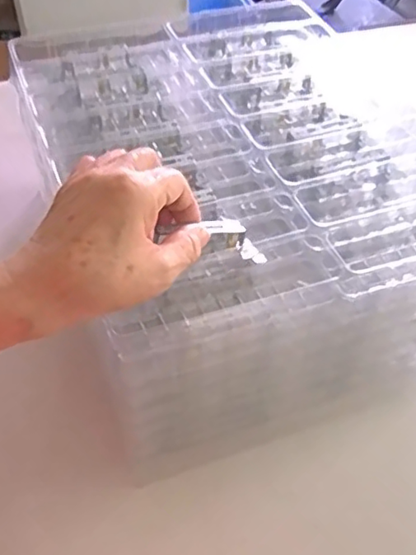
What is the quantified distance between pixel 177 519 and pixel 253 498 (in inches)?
2.54

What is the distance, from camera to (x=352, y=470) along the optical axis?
48.3cm

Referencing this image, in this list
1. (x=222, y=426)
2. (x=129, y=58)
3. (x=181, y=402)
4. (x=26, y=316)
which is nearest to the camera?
(x=26, y=316)

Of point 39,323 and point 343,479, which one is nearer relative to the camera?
point 39,323

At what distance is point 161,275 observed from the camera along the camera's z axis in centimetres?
34.8

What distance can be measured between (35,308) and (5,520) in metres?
0.218

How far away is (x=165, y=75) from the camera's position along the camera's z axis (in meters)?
0.630

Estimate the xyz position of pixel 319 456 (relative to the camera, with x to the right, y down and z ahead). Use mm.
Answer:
(97, 156, 490)

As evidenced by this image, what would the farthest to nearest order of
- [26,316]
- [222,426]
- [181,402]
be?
1. [222,426]
2. [181,402]
3. [26,316]

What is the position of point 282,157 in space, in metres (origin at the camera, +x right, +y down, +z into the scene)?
(0.067, -0.108, 0.530)

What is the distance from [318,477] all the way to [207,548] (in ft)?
0.367

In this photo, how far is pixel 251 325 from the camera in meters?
0.394

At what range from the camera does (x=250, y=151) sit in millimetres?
502

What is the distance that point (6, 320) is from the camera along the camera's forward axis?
321 mm

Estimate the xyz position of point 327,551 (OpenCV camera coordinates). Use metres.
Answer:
(0.093, 0.213, 0.433)

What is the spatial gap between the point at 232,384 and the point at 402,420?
0.626ft

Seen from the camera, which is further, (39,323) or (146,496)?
(146,496)

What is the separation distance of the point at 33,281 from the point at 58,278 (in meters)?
0.014

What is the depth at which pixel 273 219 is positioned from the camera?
46.9 centimetres

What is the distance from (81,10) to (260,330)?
2.012 m

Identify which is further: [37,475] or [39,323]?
[37,475]

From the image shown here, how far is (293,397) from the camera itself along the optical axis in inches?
18.38

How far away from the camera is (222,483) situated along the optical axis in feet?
1.545
